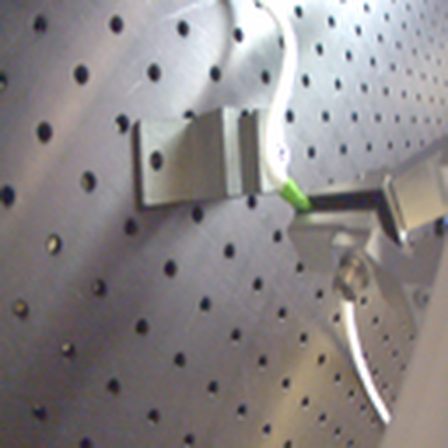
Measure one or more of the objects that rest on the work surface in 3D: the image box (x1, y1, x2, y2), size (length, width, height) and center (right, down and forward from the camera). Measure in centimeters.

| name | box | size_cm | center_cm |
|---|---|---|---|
| metal angle bracket | [136, 108, 273, 206] | [5.3, 3.0, 2.9] | [-1.0, -2.2, 16.5] |

